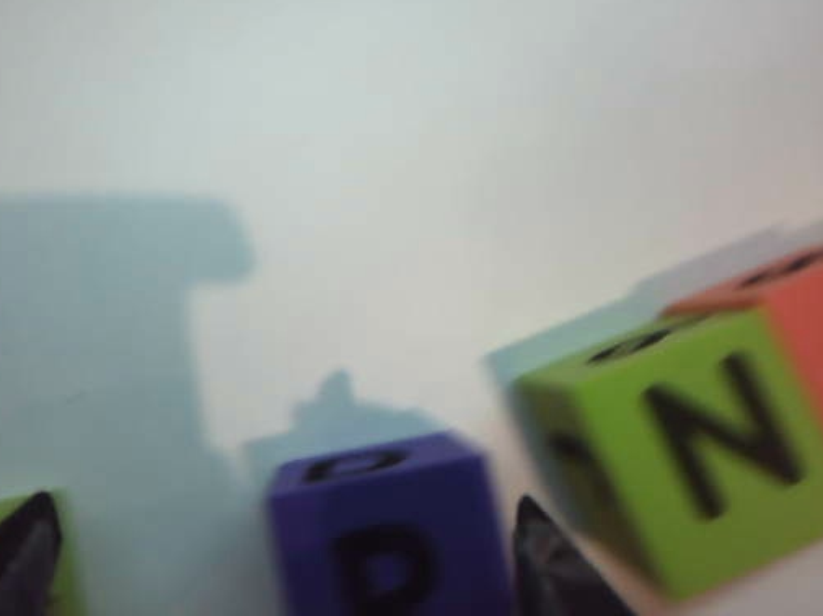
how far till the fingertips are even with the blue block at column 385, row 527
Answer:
4.3 cm in the pointing direction.
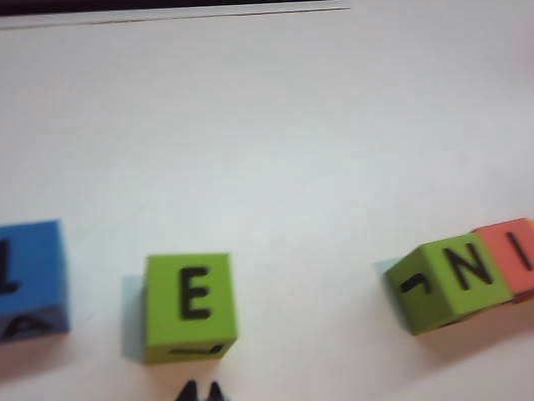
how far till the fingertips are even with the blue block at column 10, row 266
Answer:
13.6 cm in the pointing direction.
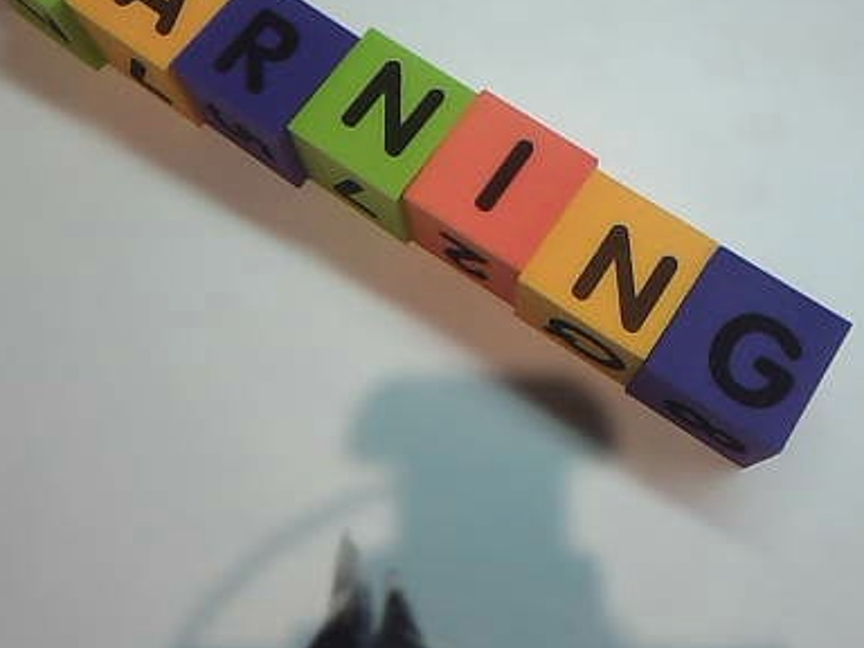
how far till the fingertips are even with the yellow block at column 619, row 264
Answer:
22.8 cm in the pointing direction.
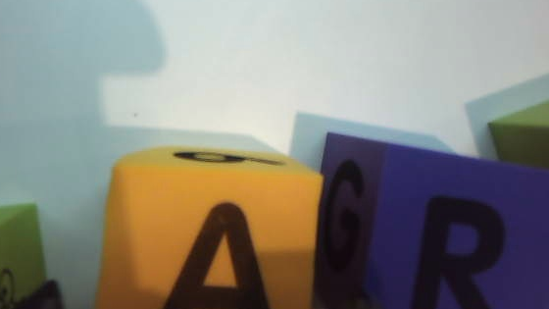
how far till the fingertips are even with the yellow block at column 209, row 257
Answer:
1.0 cm in the pointing direction.
